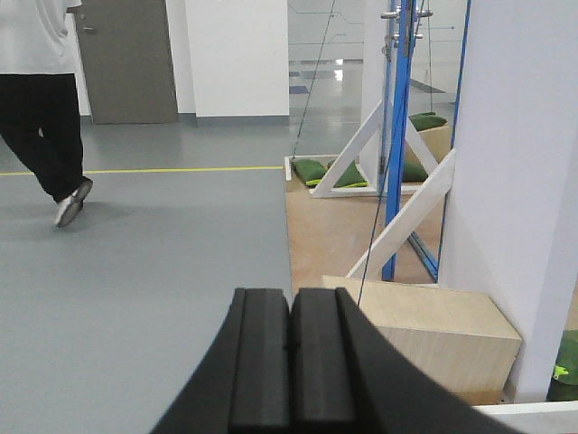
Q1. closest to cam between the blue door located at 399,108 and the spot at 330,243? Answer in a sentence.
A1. Between the spot at 330,243 and the blue door located at 399,108, the nearer to the camera turns out to be the blue door located at 399,108.

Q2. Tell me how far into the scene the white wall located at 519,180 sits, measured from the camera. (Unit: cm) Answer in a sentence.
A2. The depth of the white wall located at 519,180 is 111.1 centimeters.

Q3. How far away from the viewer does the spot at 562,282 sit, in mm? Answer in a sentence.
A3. The spot at 562,282 has a depth from the camera of 1023 millimeters.

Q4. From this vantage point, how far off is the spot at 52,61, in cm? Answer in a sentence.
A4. The spot at 52,61 appears at a camera distance of 223.9 centimeters.

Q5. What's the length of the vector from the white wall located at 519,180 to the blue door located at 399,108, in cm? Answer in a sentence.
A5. Measured point to point, the white wall located at 519,180 and the blue door located at 399,108 are 51.9 centimeters apart.

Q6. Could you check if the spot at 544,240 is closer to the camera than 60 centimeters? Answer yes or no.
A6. No.

